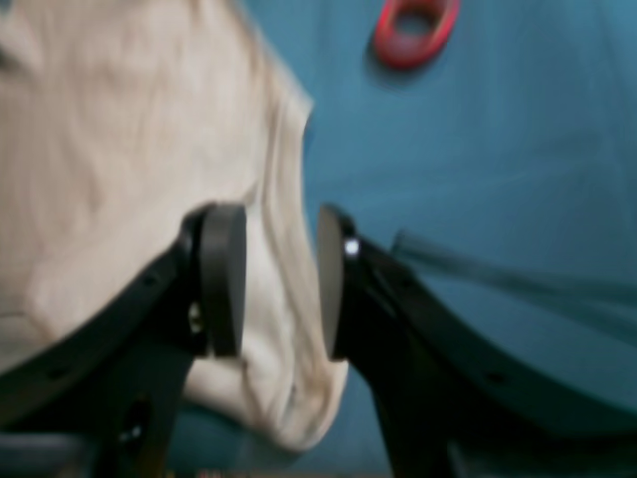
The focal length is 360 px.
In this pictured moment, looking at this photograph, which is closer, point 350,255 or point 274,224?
point 350,255

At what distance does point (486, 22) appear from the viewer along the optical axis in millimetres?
244

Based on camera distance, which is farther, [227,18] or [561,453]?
[227,18]

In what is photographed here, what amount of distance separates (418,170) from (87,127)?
251 mm

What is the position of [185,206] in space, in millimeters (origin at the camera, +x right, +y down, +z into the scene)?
(-95, -23, 251)

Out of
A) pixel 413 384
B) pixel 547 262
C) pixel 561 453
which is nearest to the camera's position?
pixel 561 453

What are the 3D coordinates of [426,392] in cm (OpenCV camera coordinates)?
(1.8, 2.6, 6.5)

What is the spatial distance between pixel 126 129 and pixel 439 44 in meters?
0.228

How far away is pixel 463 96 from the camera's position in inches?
9.45

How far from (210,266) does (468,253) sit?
0.183 meters

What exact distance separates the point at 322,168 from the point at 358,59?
0.260 feet

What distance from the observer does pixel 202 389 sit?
0.751 ft

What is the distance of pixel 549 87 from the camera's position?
234mm

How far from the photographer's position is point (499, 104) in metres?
0.237

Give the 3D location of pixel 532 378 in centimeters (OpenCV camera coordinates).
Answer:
(3.2, 2.1, 5.8)

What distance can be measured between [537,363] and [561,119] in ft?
0.465

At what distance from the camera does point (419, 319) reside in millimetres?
70

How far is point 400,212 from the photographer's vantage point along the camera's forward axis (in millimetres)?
236

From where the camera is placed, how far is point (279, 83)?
254 mm

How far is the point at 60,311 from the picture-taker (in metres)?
0.255

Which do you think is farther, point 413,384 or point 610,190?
point 610,190

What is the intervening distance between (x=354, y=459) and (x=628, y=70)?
27.7 cm

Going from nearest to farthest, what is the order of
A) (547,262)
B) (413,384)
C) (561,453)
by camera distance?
(561,453) → (413,384) → (547,262)
